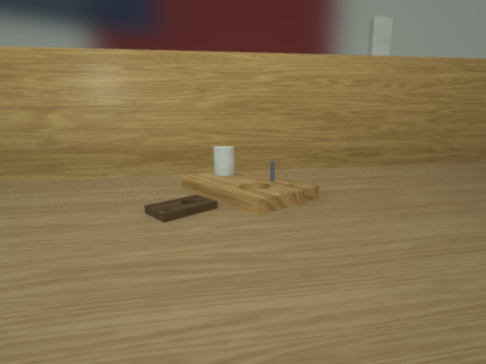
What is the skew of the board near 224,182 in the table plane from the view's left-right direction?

approximately 52°

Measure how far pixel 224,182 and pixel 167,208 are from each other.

approximately 11.6 centimetres

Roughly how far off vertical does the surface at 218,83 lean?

approximately 0°

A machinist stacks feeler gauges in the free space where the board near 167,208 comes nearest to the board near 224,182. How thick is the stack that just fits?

approximately 1.9 centimetres

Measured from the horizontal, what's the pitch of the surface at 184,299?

approximately 0°

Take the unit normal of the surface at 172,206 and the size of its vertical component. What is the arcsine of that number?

approximately 89°

